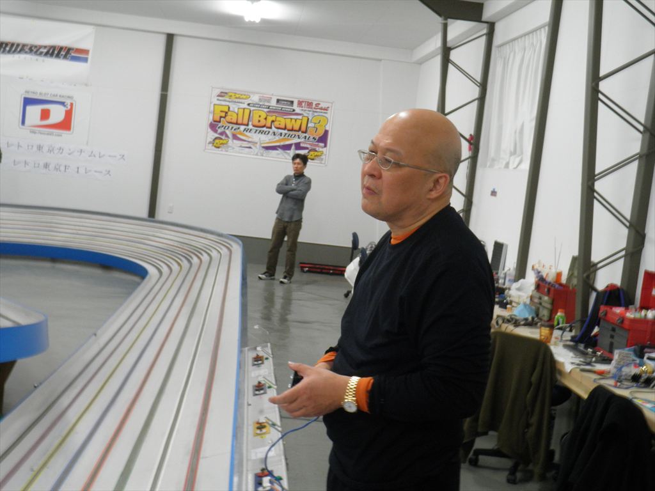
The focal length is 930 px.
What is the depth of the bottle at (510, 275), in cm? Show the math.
Edge pixels: (510, 267), (509, 287)
True size ≈ 17.6 cm
Size in pixels = √((510 - 509)² + (287 - 267)²) = 20 px
Depth = focal length · true size / size in pixels = 930 · 17.6 / 20 = 818.4 cm
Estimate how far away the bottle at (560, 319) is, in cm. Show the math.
Edge pixels: (559, 309), (559, 327)
True size ≈ 11.7 cm
Size in pixels = 327 - 309 = 18 px
Depth = focal length · true size / size in pixels = 930 · 11.7 / 18 = 604.5 cm
